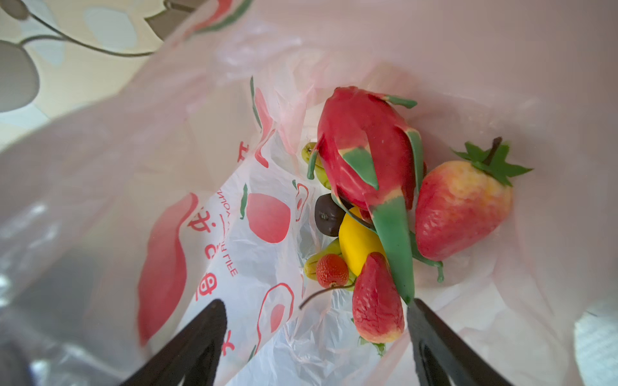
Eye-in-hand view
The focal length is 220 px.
> Of the pink-red dragon fruit near 364,156 or the large strawberry near 462,214, which one would someone be wrong to call the one on the right in this photo?
The pink-red dragon fruit.
> Taking x to grow rightward, would the offset dx = x_centre - x_object for the large strawberry near 462,214 be positive or negative?
Negative.
> Is it true that the large strawberry near 462,214 is closer to the camera than the yellow lemon?
Yes.
